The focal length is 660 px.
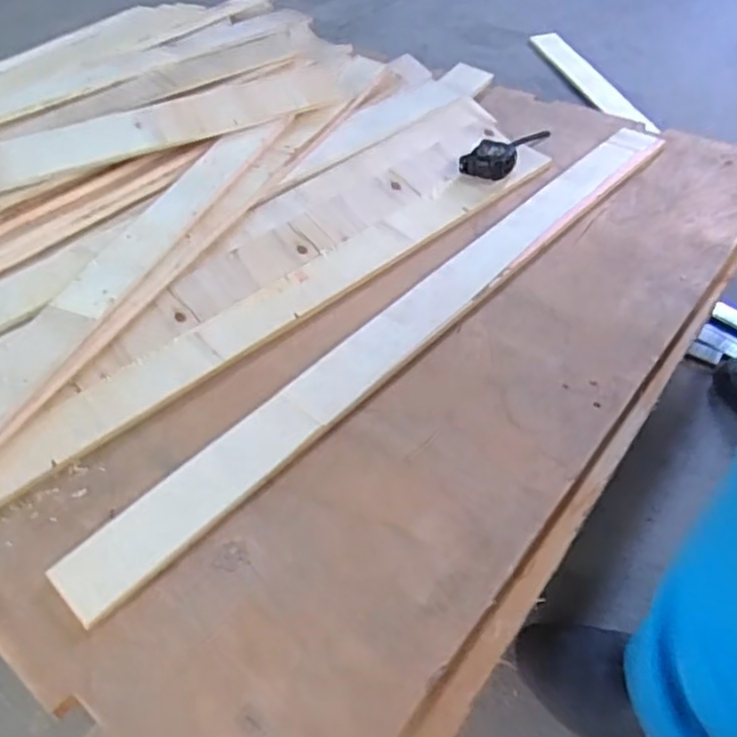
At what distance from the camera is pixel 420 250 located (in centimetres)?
87.1

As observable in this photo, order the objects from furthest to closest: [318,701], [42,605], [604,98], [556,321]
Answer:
[604,98] → [556,321] → [42,605] → [318,701]

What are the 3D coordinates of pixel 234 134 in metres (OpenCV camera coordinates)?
(-0.189, -0.328, 0.918)

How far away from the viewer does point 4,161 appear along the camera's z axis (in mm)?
831

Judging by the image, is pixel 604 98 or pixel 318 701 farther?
pixel 604 98

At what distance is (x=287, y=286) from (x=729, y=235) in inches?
22.76

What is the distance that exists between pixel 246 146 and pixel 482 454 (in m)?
0.552

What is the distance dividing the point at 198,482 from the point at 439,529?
235 millimetres

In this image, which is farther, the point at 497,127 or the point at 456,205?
the point at 497,127

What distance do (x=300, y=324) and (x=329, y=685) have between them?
0.406 meters

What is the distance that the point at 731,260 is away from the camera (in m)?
0.835

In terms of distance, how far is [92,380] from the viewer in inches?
28.41

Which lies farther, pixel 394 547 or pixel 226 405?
pixel 226 405

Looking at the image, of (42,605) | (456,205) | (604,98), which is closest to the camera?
(42,605)

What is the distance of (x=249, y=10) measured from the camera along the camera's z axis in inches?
43.93

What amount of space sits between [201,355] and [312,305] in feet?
0.483

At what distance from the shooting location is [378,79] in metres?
1.086

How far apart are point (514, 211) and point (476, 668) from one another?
2.005 ft

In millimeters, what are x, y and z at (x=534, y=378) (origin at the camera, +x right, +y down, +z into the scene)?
(182, 11, 719)

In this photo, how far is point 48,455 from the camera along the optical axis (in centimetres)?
66.3

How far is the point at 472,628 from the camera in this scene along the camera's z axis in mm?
546

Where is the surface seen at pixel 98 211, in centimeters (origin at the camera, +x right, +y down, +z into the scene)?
(-36.1, -21.0, 87.5)

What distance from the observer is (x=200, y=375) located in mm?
727
